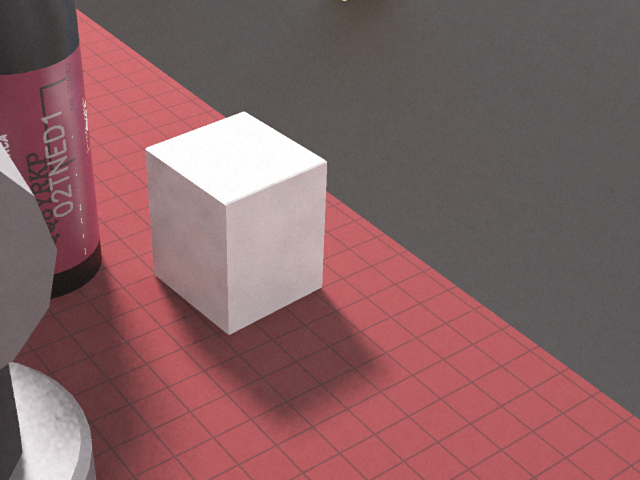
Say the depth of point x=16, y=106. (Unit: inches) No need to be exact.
19

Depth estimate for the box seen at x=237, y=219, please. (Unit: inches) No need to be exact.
20

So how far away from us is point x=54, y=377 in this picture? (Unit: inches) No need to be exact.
20

